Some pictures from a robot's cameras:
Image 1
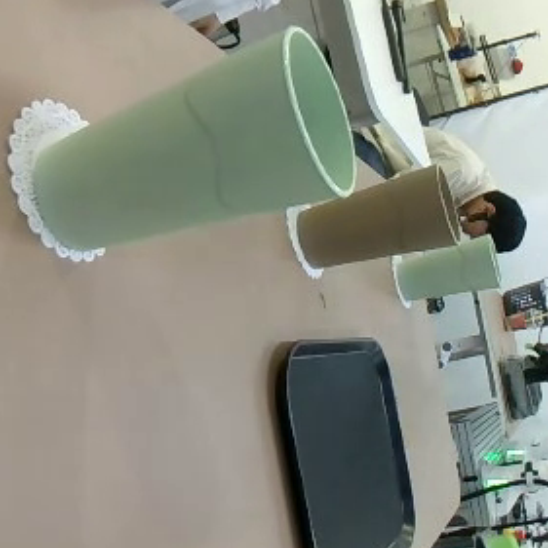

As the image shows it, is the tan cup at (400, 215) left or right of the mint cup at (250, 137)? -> right
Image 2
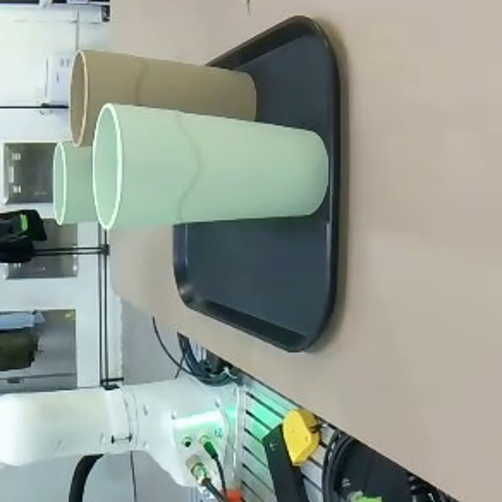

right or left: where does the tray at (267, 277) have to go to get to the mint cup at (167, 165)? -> left
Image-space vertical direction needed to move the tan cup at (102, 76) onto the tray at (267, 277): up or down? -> down
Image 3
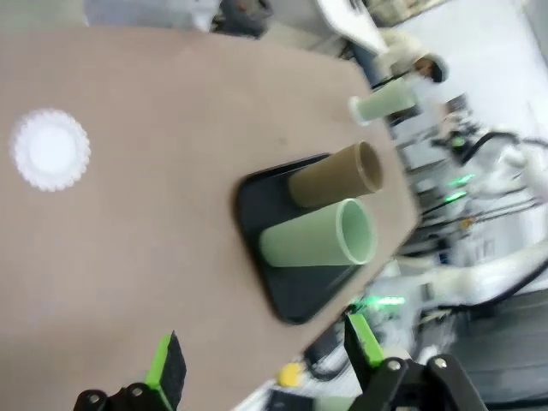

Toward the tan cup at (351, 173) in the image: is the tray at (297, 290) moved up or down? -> up
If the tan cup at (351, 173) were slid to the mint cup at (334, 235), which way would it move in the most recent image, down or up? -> down
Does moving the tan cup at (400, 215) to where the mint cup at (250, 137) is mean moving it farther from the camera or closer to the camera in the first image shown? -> closer
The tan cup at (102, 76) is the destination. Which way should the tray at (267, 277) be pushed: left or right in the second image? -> left
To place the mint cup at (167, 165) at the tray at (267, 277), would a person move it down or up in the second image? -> down
